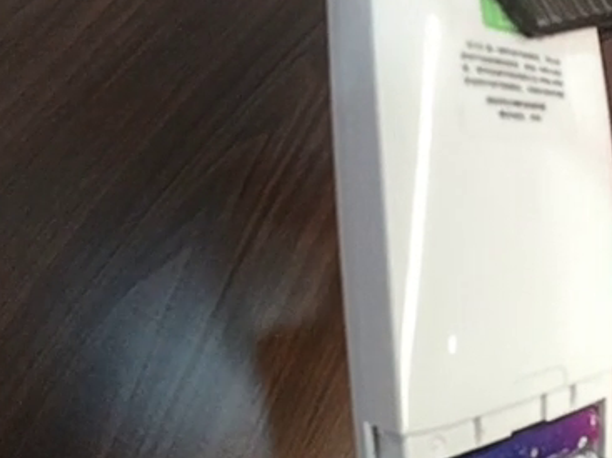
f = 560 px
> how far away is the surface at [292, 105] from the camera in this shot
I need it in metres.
0.323 metres
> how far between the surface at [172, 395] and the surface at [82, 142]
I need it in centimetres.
14.4 centimetres
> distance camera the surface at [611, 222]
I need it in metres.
0.091 metres
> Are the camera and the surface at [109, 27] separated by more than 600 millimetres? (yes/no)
no
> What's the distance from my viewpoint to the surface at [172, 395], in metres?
0.244 metres
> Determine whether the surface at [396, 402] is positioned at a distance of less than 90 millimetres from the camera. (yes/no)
yes
